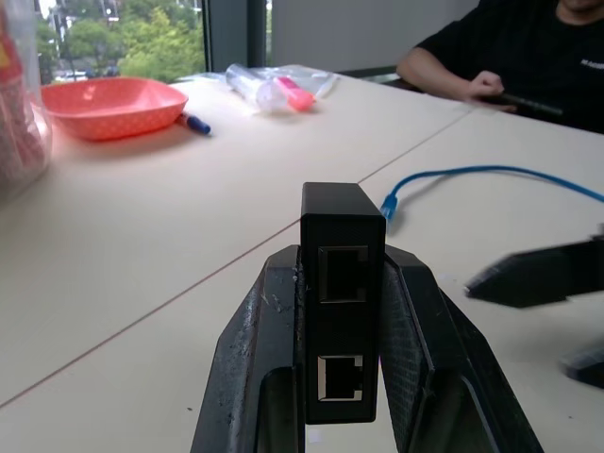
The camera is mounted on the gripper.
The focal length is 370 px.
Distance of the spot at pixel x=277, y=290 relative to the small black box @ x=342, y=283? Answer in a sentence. The straight-line distance between the small black box @ x=342, y=283 and the spot at pixel x=277, y=290 is 0.018 m.
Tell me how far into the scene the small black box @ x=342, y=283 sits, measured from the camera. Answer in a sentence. The camera sees the small black box @ x=342, y=283 at a depth of 0.084 m.
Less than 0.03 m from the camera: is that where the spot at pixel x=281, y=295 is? No
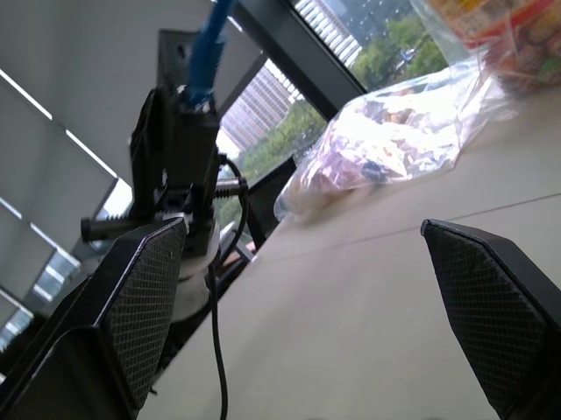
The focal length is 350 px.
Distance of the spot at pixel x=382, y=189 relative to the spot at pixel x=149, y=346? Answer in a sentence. The straight-line distance between the spot at pixel x=149, y=346 and the spot at pixel x=382, y=189 is 0.440 m.
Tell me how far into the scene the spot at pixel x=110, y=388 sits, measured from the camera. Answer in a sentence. The camera sees the spot at pixel x=110, y=388 at a depth of 0.061 m.
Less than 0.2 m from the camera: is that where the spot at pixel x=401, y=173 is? No
